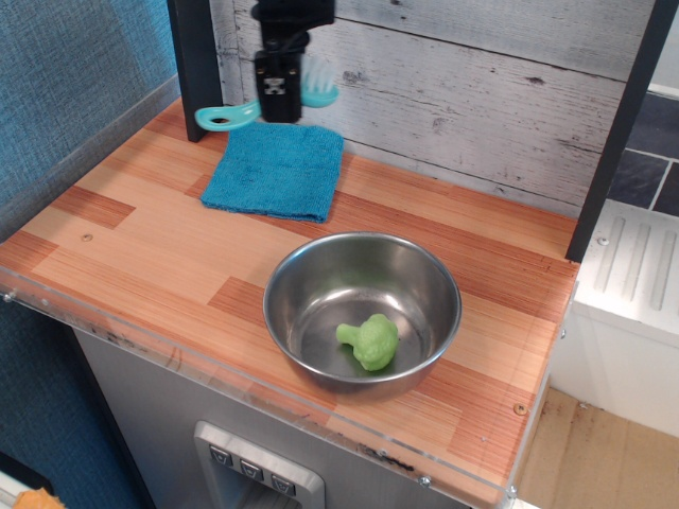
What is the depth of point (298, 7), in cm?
38.7
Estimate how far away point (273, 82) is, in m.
0.38
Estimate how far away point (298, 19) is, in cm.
39.0
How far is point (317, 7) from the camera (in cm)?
38.7
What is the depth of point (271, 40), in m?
0.37
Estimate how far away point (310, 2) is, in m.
0.39
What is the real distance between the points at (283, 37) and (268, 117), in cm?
6.1
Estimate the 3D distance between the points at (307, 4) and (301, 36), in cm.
5.3
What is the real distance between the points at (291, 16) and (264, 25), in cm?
1.8
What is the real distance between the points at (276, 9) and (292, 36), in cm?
2.6
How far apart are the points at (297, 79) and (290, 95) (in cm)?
2.0
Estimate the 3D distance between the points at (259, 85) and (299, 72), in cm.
2.7
